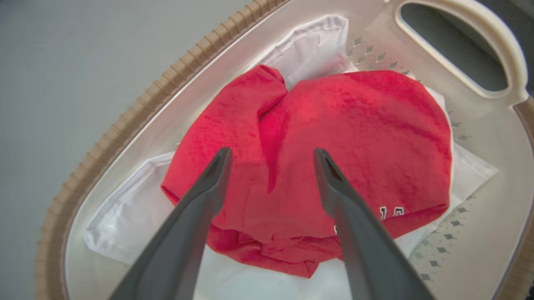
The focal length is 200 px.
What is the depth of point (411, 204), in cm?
15.4
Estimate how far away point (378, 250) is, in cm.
5.7
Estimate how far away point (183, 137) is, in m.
0.141
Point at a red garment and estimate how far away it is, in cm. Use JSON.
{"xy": [366, 115], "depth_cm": 14.9}
